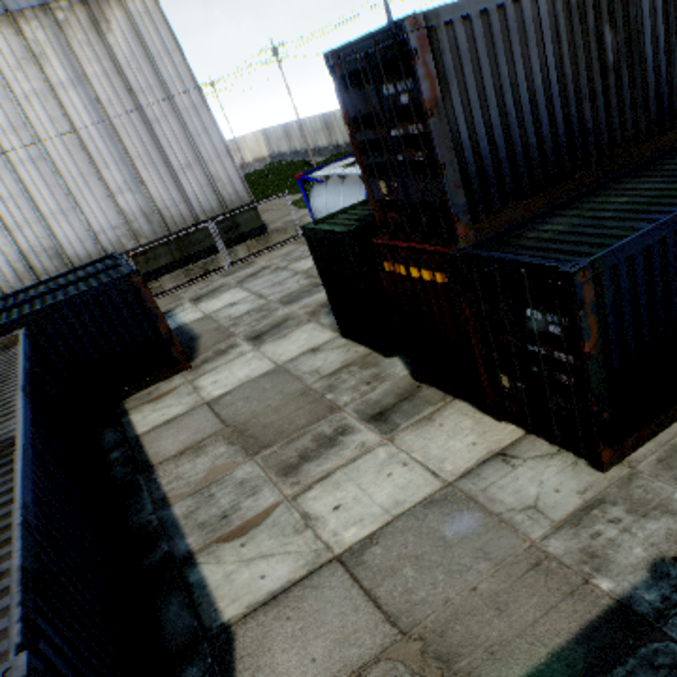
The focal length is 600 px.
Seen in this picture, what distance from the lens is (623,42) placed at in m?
9.77

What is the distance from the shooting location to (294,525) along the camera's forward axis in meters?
9.43

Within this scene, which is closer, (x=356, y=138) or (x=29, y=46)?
(x=356, y=138)

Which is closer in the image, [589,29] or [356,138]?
[589,29]

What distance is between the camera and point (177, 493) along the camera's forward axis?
462 inches

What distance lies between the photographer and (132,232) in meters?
29.7

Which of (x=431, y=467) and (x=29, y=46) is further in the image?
(x=29, y=46)

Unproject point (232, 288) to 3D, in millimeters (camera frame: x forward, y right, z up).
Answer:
(25588, -4089, 1795)

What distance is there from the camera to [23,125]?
93.6 ft

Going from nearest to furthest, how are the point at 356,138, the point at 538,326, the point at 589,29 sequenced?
1. the point at 538,326
2. the point at 589,29
3. the point at 356,138

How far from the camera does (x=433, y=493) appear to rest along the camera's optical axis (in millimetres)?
8883

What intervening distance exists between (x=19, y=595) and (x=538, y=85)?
9.09 metres

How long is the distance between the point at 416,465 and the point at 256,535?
2814 millimetres

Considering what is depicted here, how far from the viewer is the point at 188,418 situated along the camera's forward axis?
48.9 ft

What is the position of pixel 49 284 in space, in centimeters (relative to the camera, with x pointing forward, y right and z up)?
(2072, -881, 145)

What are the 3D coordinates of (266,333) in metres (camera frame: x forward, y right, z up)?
(18.84, -2.07, 0.02)

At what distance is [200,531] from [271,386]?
5.20 metres

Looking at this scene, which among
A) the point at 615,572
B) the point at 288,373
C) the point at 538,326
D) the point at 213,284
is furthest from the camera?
the point at 213,284

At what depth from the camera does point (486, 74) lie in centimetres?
890

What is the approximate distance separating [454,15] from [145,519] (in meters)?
9.49

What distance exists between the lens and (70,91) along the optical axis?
29.1m

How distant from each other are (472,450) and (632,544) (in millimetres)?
3314

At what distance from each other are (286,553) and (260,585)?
0.64 meters
